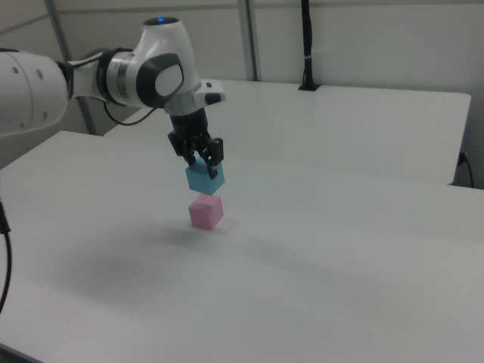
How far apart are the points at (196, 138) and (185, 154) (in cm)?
7.2
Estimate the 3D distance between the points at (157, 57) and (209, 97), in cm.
14.8
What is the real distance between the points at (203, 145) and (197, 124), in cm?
5.5
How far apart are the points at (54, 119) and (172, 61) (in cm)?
25.9
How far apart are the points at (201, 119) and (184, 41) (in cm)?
16.7
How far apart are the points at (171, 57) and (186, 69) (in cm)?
5.2
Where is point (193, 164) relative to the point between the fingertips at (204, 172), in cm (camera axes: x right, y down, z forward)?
-2.7, -1.9, 0.3
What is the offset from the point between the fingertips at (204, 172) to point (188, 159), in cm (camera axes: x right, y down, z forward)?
-3.6, -3.1, -1.0
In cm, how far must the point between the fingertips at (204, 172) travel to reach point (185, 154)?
6.3
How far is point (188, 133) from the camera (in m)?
0.962
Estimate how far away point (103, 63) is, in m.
0.839
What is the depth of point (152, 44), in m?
0.822
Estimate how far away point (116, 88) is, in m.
0.824
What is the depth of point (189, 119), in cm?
94.3
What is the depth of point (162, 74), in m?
0.814
